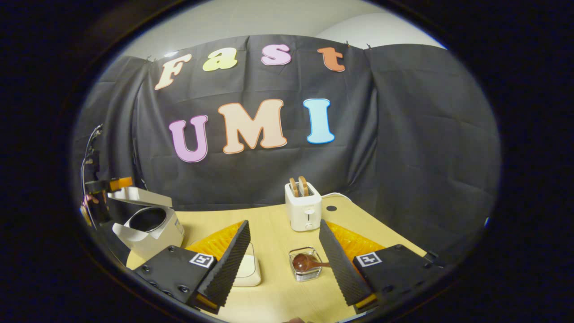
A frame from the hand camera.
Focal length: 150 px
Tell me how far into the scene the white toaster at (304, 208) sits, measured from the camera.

~49 cm

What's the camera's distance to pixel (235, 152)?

~76 cm

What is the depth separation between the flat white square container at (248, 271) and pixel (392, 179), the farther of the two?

~47 cm

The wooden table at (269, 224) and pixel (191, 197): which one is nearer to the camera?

the wooden table at (269, 224)

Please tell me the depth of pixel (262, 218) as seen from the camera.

~64 cm

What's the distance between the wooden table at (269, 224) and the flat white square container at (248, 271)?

~29 cm

